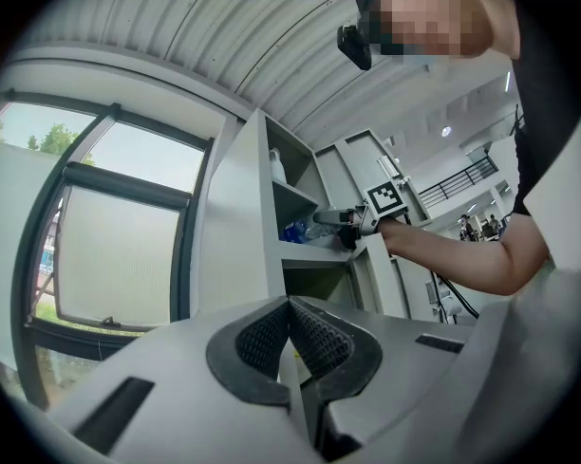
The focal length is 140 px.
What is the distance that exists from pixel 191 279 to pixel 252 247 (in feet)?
2.069

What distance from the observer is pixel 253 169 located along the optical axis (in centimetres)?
26.2

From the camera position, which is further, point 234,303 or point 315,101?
point 315,101

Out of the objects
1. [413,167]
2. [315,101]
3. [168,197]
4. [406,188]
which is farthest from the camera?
[413,167]

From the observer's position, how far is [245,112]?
1005mm

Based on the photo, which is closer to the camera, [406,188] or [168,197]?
[406,188]

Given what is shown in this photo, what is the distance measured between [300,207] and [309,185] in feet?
0.358

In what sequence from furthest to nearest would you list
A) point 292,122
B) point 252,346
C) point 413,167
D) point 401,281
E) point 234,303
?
point 413,167
point 292,122
point 401,281
point 234,303
point 252,346

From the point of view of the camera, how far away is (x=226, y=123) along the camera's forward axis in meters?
0.911

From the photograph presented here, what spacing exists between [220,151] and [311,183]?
69.2cm

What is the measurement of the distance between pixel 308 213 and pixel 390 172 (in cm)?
31.6

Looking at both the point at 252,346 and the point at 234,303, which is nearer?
the point at 252,346

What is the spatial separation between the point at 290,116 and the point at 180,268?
1.665m

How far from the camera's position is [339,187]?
0.464 meters

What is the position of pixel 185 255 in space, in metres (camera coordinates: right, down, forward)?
(-0.553, 0.128, 0.649)

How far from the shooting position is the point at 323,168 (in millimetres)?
522

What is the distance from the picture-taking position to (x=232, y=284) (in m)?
0.242

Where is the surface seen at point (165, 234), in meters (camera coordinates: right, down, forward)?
(-0.749, 0.020, 0.695)

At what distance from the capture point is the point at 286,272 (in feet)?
1.754

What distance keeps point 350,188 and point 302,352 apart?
1.517 feet

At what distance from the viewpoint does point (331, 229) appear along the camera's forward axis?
337 mm

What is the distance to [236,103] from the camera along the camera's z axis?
0.917 metres

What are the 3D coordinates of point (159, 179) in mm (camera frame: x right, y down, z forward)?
(-889, -356, 736)
